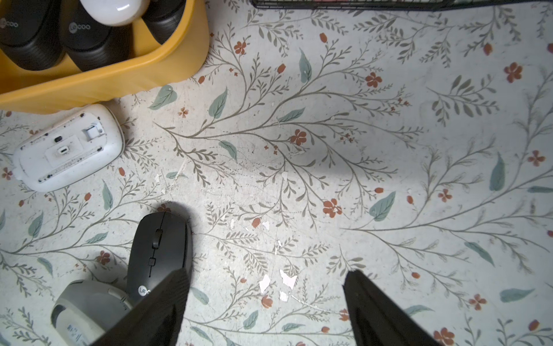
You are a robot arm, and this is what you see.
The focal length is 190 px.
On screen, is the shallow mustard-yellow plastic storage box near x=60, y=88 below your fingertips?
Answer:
no
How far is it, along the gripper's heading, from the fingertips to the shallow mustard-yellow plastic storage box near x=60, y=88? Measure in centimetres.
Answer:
9.6 centimetres
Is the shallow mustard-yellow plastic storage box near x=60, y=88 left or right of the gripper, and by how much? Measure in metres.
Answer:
left: 0.162 metres
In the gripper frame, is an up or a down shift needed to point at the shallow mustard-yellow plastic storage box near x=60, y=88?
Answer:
up
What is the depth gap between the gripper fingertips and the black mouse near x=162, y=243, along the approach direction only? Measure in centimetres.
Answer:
7.8 centimetres
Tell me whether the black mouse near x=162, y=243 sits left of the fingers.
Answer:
yes
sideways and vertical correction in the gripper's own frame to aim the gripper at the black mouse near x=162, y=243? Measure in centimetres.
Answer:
left: 10.6 centimetres, then down: 5.9 centimetres
